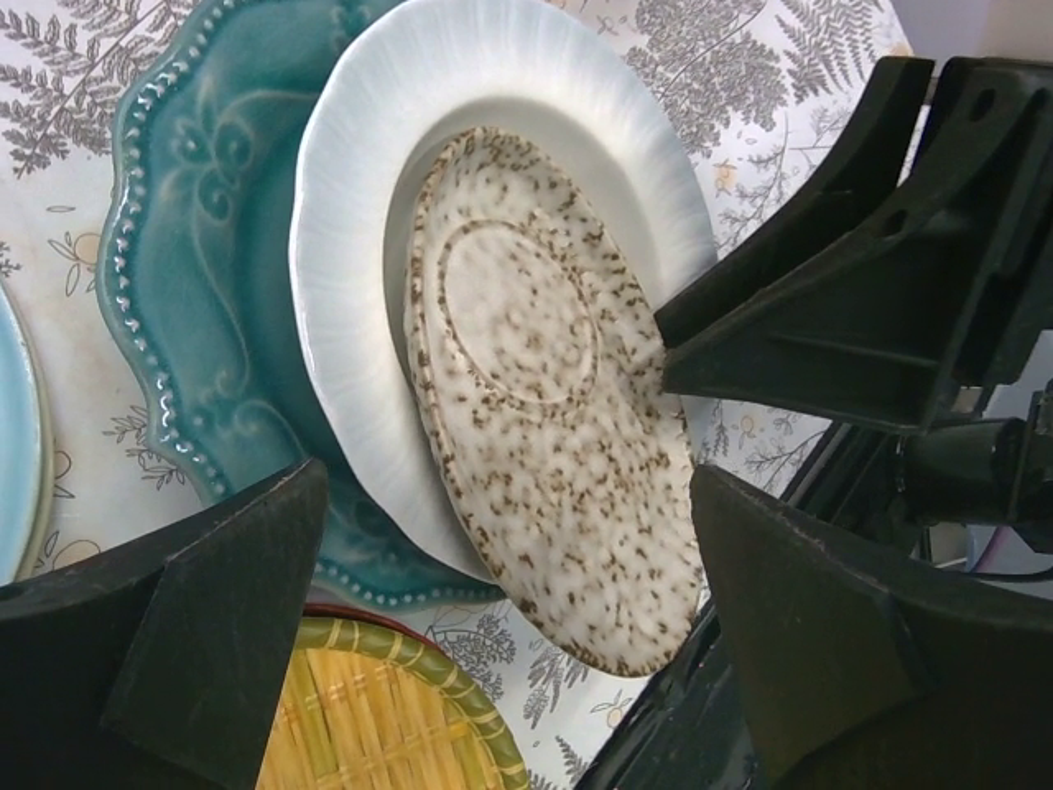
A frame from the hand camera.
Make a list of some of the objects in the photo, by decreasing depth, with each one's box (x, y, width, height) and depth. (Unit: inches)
1. yellow woven basket: [257, 617, 273, 173], 8.4 in
2. white bowl: [290, 0, 426, 579], 7.0 in
3. light blue plate: [97, 0, 403, 611], 6.5 in

